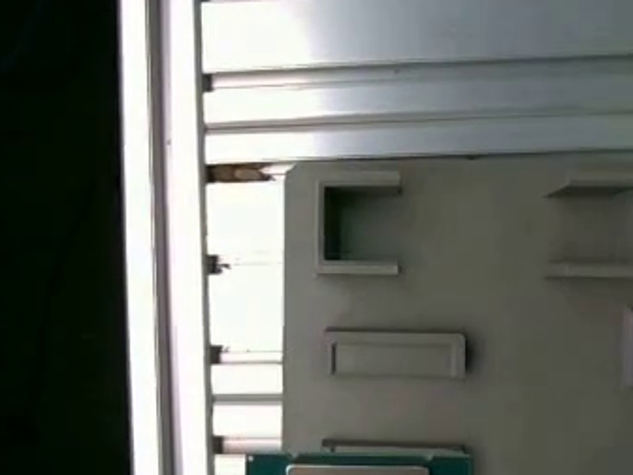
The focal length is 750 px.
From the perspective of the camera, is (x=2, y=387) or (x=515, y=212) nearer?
(x=515, y=212)

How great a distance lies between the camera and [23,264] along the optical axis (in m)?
1.175

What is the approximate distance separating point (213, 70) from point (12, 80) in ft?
3.196

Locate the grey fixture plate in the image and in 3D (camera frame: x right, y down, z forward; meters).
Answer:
(535, 311), at (0.091, 0.031, 0.309)

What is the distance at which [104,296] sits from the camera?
116.6 cm

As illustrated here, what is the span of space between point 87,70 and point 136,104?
91.2 cm

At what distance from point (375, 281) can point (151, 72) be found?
0.442 feet

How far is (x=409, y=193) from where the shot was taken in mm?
317

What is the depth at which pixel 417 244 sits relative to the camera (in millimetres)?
315

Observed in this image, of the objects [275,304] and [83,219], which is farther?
[83,219]

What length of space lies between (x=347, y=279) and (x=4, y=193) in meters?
1.006

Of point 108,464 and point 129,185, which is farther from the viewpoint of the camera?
point 108,464

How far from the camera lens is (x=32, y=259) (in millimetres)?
1174

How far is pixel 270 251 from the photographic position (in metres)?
0.327

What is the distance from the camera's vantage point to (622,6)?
317 mm

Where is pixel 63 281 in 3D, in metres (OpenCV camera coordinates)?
(-0.401, 0.071, 1.171)

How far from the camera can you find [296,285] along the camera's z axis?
318 millimetres

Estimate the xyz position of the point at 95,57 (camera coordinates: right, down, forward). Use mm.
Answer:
(-347, -280, 1176)
